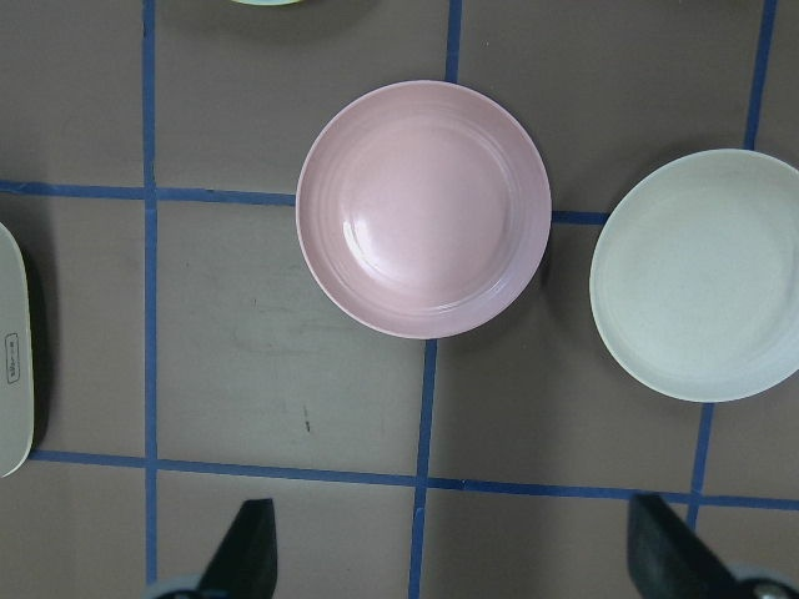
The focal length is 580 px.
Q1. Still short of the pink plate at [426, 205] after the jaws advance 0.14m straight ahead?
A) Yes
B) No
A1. A

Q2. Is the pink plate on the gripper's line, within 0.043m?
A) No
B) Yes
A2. A

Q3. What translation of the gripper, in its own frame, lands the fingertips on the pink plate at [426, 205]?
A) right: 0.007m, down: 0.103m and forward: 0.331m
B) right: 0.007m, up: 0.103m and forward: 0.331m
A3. B

